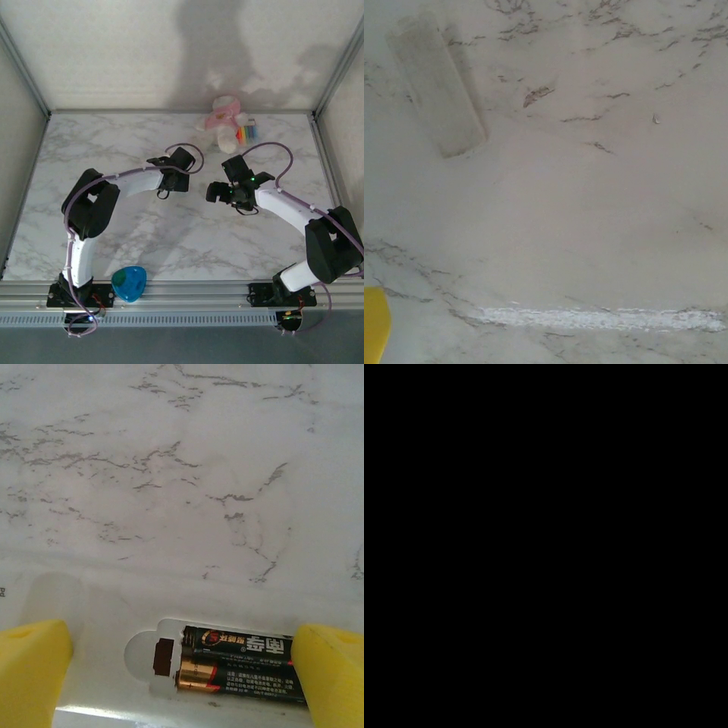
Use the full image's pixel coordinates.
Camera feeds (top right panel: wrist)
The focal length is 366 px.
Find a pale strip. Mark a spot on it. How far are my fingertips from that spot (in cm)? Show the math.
Where the fingertips would meet: pixel (567, 308), depth ≈ 9.3 cm
Pale strip: pixel (441, 82), depth ≈ 15.3 cm
Forward = object depth − fingertip depth = 15.3 − 9.3 = 6.0 cm
Right of the fingertips ≈ -5.3 cm
Down from the fingertips ≈ -7.2 cm
Straight-line distance = √(forward² + right² + down²) = √(6.0² + (-5.3)² + (-7.2)²) = 10.8 cm
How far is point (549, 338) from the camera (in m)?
0.164
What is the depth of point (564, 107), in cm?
14.9
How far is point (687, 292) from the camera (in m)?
0.146
